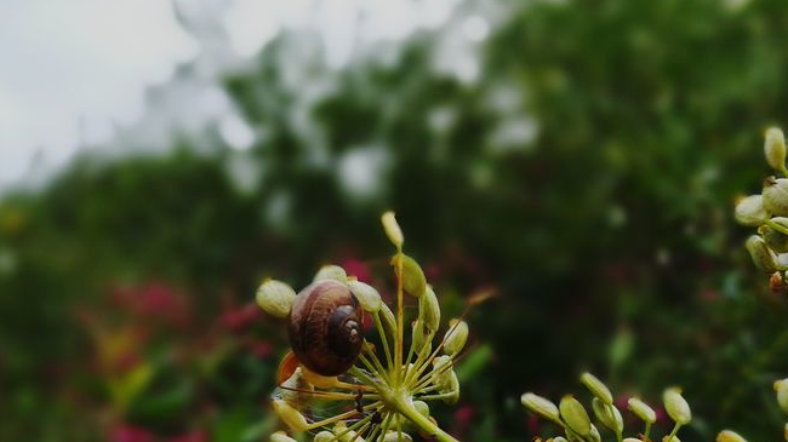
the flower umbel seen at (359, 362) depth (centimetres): 23.2
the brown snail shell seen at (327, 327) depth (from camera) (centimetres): 21.8
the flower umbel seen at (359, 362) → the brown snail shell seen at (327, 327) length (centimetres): 1.6
